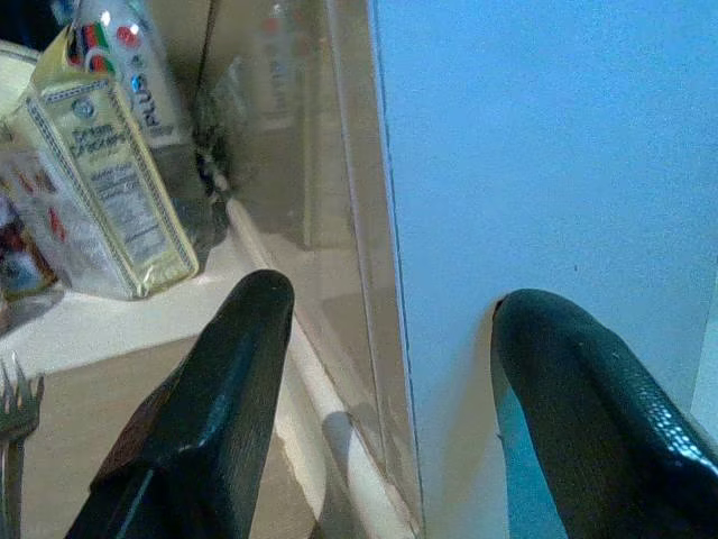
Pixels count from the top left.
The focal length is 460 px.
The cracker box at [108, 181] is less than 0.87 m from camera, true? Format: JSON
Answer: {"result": true}
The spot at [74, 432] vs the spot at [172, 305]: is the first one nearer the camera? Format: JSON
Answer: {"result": true}
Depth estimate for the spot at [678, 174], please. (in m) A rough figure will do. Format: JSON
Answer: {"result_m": 0.11}
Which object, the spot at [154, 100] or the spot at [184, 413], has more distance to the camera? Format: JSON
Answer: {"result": "spot at [154, 100]"}
